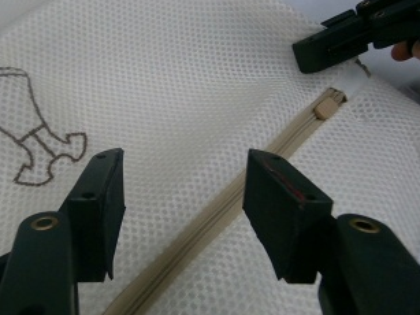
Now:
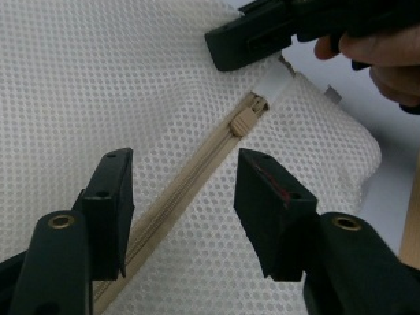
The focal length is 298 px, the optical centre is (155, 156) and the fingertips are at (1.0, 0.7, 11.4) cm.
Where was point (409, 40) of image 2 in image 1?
out of view
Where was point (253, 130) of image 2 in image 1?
[335, 115]
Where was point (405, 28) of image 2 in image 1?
out of view
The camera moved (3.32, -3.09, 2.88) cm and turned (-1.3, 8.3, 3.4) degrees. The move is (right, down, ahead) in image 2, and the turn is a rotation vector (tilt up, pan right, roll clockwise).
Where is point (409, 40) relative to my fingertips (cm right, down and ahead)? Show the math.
Match in image 1: out of view, so can't triangulate
Estimated depth ~ 13.5 cm
Right of the camera = (x - centre x) * depth / focal length = (409 - 155) * 13.5 / 298 = 11.5 cm
Down from the camera = (y - centre y) * depth / focal length = (40 - 156) * 13.5 / 298 = -5.3 cm
From the fingertips = (right, down, depth) - fingertips = (11.5, -5.3, 13.5) - (1.0, 0.7, 11.4) = (10.5, -6.0, 2.1) cm
Would the fingertips close on that exact spot? no
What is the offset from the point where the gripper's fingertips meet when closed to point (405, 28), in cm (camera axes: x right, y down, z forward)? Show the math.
Match in image 1: out of view, so can't triangulate
Estimated depth ~ 13.6 cm
Right of the camera = (x - centre x) * depth / focal length = (405 - 155) * 13.6 / 298 = 11.4 cm
Down from the camera = (y - centre y) * depth / focal length = (28 - 156) * 13.6 / 298 = -5.8 cm
From the fingertips = (right, down, depth) - fingertips = (11.4, -5.8, 13.6) - (1.0, 0.7, 11.4) = (10.4, -6.5, 2.2) cm
Would the fingertips close on that exact spot? no
